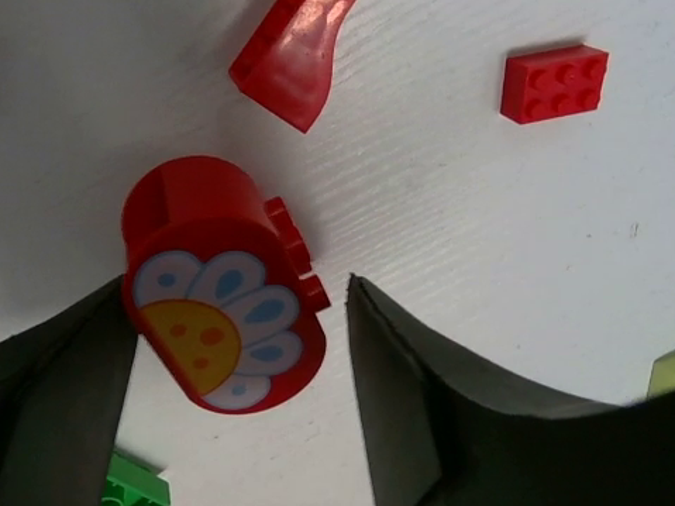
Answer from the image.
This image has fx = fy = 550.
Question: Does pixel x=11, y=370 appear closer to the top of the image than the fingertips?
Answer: No.

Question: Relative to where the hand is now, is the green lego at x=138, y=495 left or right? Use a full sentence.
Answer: Relative to the gripper, the green lego at x=138, y=495 is on the left.

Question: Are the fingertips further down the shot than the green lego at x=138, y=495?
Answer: No.

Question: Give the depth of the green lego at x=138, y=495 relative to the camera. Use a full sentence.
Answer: Measured from the camera, the green lego at x=138, y=495 is 191 mm away.

